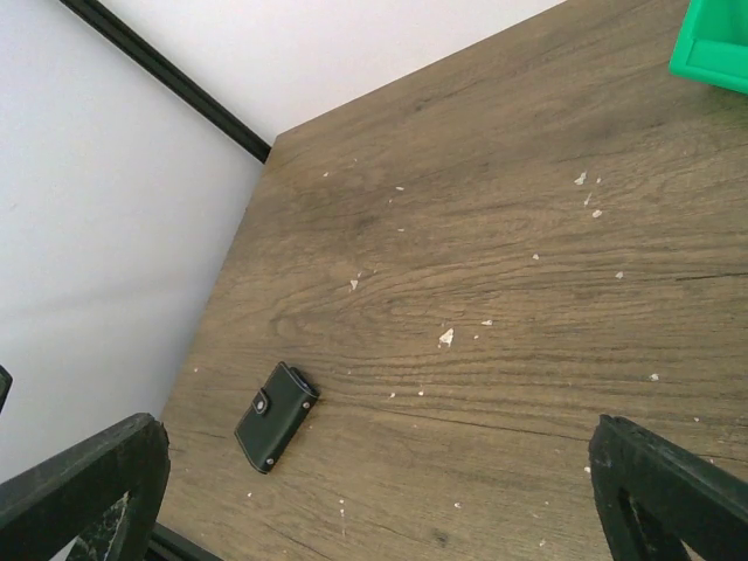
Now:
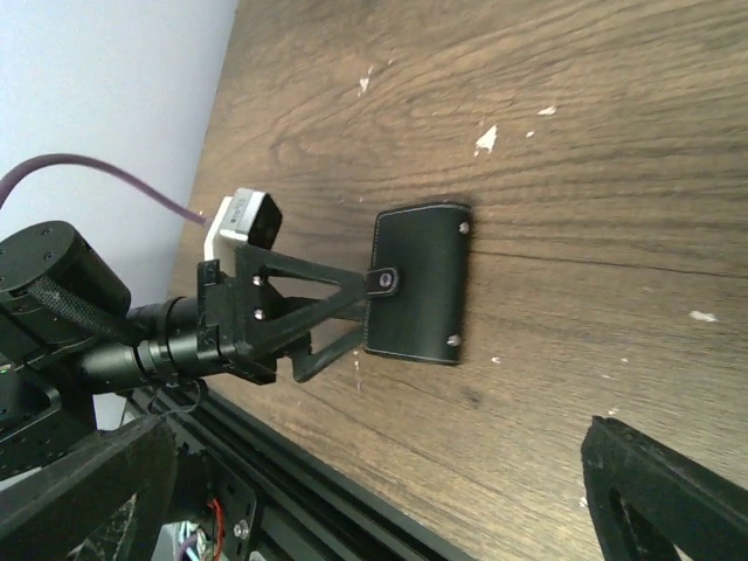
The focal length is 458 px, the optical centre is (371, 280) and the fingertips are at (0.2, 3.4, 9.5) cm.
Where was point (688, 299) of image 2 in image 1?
[582, 458]
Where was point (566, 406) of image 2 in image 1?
[510, 541]
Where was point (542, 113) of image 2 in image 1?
[484, 324]
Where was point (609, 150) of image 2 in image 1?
[527, 353]
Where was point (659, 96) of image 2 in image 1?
[554, 322]
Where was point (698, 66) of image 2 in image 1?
[573, 307]
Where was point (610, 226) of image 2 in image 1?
[531, 405]
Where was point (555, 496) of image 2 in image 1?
out of view
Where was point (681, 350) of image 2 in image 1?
[581, 494]
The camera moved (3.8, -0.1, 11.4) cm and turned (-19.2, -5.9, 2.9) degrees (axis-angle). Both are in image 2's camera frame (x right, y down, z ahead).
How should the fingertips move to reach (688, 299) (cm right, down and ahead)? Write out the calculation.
Match in image 1: (582, 458)
Lens distortion: small
Without the rotation = (582, 458) rotated by (19.2, 5.9, -2.9) degrees = (631, 289)
Disparity in x = 631 - 688 = -57 px
Pixels from centre = 631 - 371 = 260 px
Depth = (focal length * move right - pixels from centre * move ahead) / disparity = (458 * 3.8 - 260 * 11.4) / (-57) = (1740.4 - 2964) / (-57) = -1223.6 / (-57) = 21.5 cm
Right of the camera ≈ 15.1 cm
Down from the camera ≈ 0.9 cm
From the fingertips = (right, down, depth) - fingertips = (15.1, 0.9, 21.5) - (0.2, 3.4, 9.5) = (14.9, -2.5, 12.0) cm
Would closing now pinch that exact spot? no
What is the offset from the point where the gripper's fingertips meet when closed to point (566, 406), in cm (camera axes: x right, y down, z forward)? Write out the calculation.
Match in image 1: (510, 541)
Lens distortion: small
Without the rotation = (510, 541) rotated by (19.2, 5.9, -2.9) degrees = (552, 363)
Disparity in y = 363 - 406 = -43 px
Pixels from centre = 363 - 280 = 83 px
Depth = (focal length * move down - pixels from centre * move ahead) / disparity = (458 * (-0.1) - 83 * 11.4) / (-43) = (-45.8 - 946.2) / (-43) = -992 / (-43) = 23.1 cm
Right of the camera = (x - centre x) * depth / focal length = (566 - 371) * 23.1 / 458 = 9.8 cm
Down from the camera = (y - centre y) * depth / focal length = (406 - 280) * 23.1 / 458 = 6.4 cm
From the fingertips = (right, down, depth) - fingertips = (9.8, 6.4, 23.1) - (0.2, 3.4, 9.5) = (9.6, 3.0, 13.6) cm
Would closing now pinch that exact spot? no
